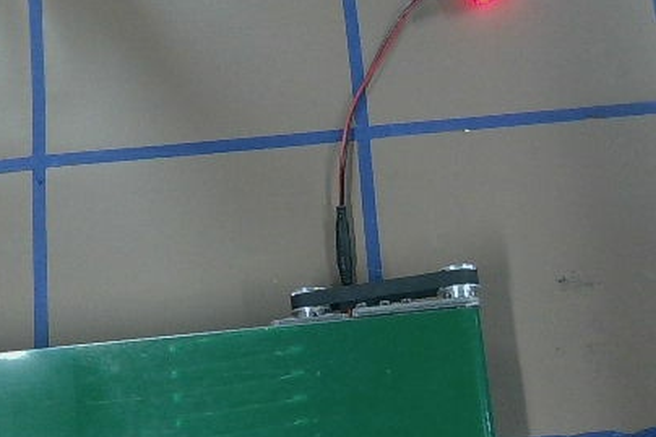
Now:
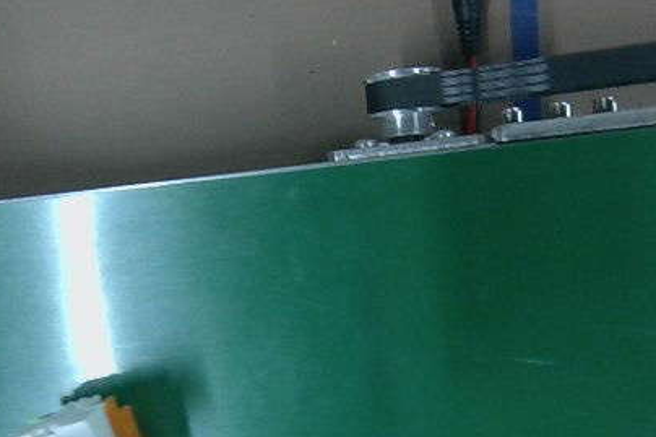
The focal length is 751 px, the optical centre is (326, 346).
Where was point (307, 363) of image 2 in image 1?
[257, 429]
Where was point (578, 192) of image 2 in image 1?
[395, 341]
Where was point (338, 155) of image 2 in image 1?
[275, 322]
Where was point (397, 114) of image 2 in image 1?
[306, 309]
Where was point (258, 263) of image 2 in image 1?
[233, 376]
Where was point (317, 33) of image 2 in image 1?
[265, 274]
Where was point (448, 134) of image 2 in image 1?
[331, 314]
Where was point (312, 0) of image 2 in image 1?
[263, 258]
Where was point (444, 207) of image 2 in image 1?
[329, 347]
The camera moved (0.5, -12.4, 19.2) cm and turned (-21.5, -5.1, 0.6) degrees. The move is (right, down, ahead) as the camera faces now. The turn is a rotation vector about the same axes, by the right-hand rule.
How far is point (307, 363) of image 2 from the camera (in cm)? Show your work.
Same point in image 1: (257, 429)
Lens distortion: small
Without the rotation = (257, 429) rotated by (21.5, 5.1, -0.6) degrees = (323, 143)
Shift in y = 143 − 363 = -220 px
Pixels from centre = 143 − 346 = -203 px
Depth = (focal length × move down − pixels from centre × move ahead) ÷ shift = (751 × (-12.4) − (-203) × 19.2) ÷ (-220) = (-9312.4 − (-3897.6)) ÷ (-220) = -5414.8 ÷ (-220) = 24.6 cm
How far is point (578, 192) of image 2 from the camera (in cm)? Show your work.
Same point in image 1: (395, 341)
Lens distortion: small
Without the rotation = (395, 341) rotated by (21.5, 5.1, -0.6) degrees = (470, 41)
Shift in y = 41 − 192 = -151 px
Pixels from centre = 41 − 346 = -305 px
Depth = (focal length × move down − pixels from centre × move ahead) ÷ shift = (751 × (-12.4) − (-305) × 19.2) ÷ (-151) = (-9312.4 − (-5856)) ÷ (-151) = -3456.4 ÷ (-151) = 22.9 cm
